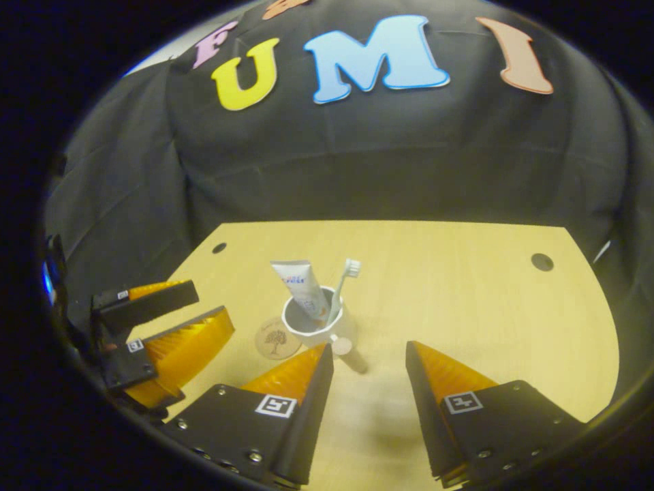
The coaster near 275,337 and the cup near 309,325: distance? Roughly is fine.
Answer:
9 cm
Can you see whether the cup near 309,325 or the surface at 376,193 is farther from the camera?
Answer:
the surface at 376,193
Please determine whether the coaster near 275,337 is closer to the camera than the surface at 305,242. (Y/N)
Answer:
Y
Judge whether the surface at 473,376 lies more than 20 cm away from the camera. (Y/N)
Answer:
N
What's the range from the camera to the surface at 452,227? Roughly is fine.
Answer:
47 cm
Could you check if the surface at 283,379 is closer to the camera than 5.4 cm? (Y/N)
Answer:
N
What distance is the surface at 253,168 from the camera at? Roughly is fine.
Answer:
72 cm
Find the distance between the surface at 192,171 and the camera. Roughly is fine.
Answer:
85 cm
